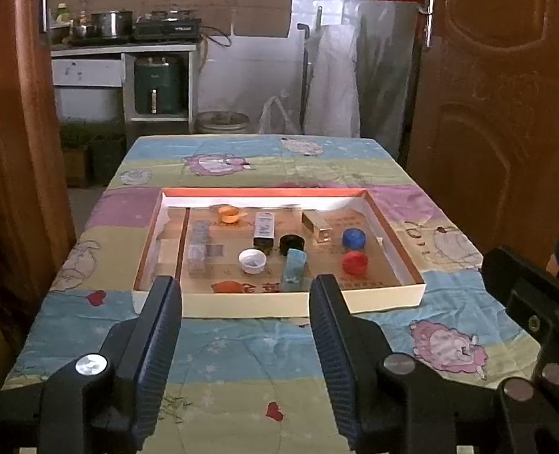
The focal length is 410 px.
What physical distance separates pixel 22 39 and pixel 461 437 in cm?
43.0

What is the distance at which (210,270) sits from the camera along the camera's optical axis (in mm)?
458

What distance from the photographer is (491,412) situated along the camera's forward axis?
0.236 feet

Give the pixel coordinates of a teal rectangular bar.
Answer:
[293,271]

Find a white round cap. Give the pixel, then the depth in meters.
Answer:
(251, 261), 0.476 meters

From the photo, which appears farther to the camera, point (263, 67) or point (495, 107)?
point (263, 67)

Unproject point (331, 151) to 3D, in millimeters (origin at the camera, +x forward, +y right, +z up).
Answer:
(835, 108, 156)

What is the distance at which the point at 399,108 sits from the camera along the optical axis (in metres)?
1.58

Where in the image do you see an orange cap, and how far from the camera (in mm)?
(228, 215), 554 mm

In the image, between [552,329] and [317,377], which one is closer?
[552,329]

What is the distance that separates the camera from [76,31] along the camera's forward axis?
5.305ft

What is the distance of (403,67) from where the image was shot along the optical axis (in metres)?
1.58

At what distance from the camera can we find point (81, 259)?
448 millimetres

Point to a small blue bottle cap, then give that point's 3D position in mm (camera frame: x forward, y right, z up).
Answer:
(353, 239), at (513, 94, -17)

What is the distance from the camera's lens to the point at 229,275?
0.45 meters

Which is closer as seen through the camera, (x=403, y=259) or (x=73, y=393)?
(x=73, y=393)

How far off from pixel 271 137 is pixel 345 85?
0.91 meters

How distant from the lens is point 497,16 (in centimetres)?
77.6

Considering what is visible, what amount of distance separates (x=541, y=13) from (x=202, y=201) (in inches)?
29.48

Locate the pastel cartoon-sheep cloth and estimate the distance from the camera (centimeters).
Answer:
(253,388), 32.9 centimeters

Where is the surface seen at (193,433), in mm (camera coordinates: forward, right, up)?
(284, -62, -161)

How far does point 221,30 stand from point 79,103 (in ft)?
2.96
